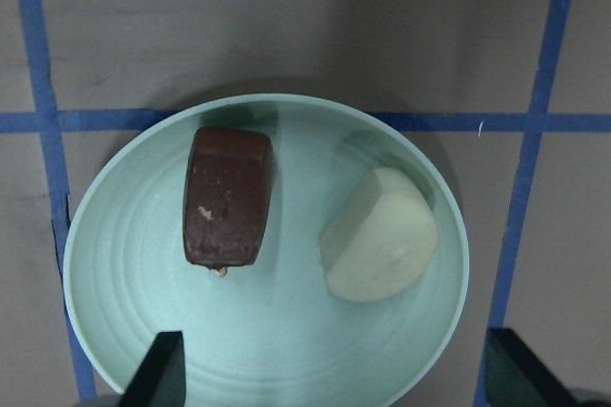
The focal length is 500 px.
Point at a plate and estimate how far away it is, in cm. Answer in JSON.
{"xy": [279, 349], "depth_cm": 28.2}
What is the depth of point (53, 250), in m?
0.257
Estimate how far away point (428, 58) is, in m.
0.238
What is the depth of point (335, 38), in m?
0.232
